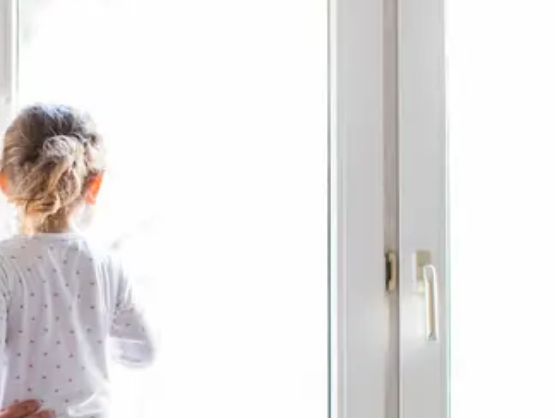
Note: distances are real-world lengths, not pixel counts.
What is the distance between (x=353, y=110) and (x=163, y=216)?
0.37m

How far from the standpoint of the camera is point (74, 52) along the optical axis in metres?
2.31

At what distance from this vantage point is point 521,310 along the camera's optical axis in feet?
8.00

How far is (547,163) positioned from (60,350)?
943 mm

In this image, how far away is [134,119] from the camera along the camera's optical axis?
2.33m

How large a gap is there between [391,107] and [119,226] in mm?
509

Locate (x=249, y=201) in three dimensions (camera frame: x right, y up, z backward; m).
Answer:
(-0.05, 0.01, -2.36)

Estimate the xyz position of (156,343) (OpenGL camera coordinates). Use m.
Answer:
(-0.19, -0.21, -2.15)

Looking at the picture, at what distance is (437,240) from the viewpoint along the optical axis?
7.82ft

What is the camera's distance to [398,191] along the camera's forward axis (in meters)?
2.39

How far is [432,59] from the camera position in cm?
241

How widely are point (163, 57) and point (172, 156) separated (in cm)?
17

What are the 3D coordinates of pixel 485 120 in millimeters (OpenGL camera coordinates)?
(354, 150, -2458)

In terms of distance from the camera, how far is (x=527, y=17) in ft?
8.15

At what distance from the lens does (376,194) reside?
237 cm

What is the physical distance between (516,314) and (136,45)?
799 mm

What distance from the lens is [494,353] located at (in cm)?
242

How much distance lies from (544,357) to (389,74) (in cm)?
56
